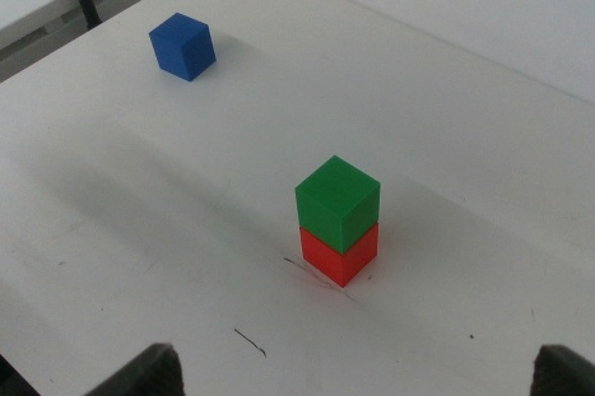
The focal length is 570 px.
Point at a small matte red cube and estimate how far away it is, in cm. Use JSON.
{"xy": [340, 266], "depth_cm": 49.9}
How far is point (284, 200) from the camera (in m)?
0.59
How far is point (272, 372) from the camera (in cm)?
47.8
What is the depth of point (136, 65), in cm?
74.9
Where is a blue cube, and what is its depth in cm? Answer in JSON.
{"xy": [181, 36], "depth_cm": 68.9}
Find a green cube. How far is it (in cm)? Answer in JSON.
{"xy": [336, 192], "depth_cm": 45.0}
